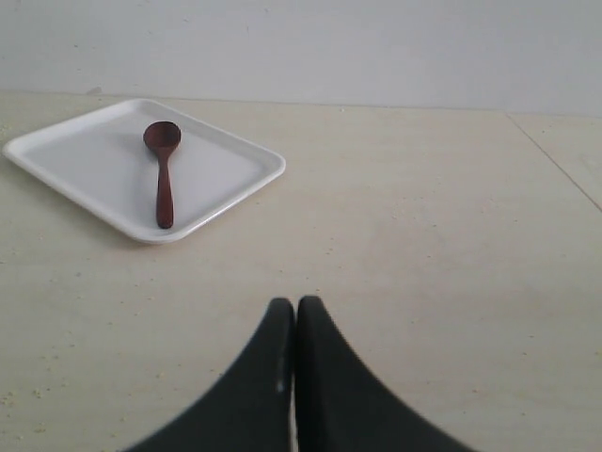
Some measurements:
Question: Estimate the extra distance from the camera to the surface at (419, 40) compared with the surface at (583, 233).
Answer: 170 millimeters.

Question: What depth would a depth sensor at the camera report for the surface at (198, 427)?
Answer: 64 millimeters.

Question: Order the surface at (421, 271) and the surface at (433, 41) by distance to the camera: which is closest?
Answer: The surface at (421, 271).

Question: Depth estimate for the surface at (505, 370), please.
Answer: 321 millimeters.

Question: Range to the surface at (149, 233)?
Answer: 404 millimeters.

